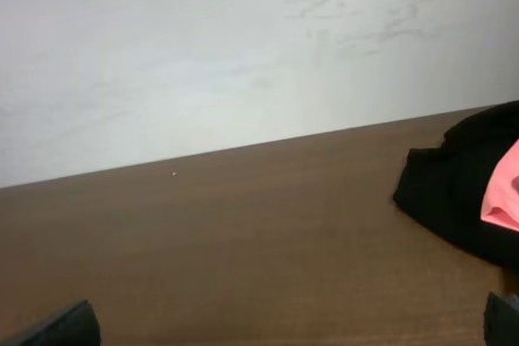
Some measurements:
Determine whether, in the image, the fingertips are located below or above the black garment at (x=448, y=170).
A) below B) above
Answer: A) below
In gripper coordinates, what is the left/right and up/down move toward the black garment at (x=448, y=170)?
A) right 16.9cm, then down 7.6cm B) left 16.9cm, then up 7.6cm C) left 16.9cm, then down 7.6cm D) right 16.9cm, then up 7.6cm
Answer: A) right 16.9cm, then down 7.6cm
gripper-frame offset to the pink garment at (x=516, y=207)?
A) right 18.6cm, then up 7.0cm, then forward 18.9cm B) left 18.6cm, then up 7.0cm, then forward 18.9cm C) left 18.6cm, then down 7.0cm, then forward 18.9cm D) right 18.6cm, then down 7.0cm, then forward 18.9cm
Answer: D) right 18.6cm, then down 7.0cm, then forward 18.9cm
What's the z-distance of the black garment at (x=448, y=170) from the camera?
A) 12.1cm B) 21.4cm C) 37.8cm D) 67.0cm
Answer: C) 37.8cm
